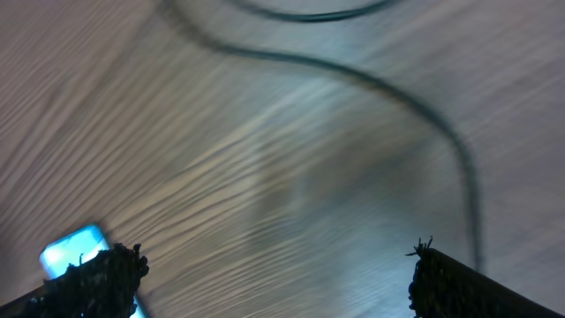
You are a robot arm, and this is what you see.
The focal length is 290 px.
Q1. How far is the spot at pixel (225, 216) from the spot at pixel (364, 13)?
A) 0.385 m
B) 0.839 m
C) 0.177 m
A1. C

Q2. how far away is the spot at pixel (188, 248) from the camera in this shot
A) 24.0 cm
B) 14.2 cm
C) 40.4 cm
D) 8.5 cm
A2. A

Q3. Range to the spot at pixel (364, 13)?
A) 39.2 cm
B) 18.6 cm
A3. B

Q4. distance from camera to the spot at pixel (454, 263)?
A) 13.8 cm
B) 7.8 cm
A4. B

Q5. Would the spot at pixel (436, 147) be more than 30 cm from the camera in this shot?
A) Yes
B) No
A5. B

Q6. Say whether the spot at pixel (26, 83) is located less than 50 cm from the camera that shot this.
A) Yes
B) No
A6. A

